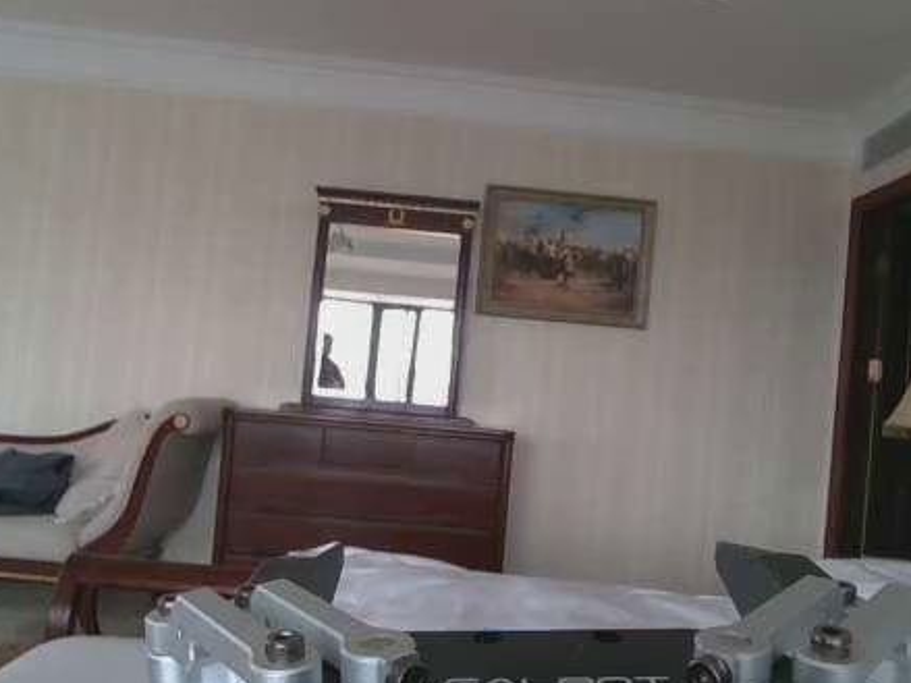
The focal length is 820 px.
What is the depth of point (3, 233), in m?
3.661
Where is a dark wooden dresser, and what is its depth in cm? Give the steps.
Location: (389, 484)
Edges: (220, 485), (506, 492)
Size in the image = √((506 - 220)² + (492 - 485)²) = 286 px
Actual size ≈ 113.5 cm
Depth = focal length · actual size / size in the image = 820 · 113.5 / 286 = 325.4 cm
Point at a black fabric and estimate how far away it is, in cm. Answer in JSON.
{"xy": [11, 484], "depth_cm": 307.2}
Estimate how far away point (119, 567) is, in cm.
178.0
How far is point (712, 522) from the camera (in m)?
3.835
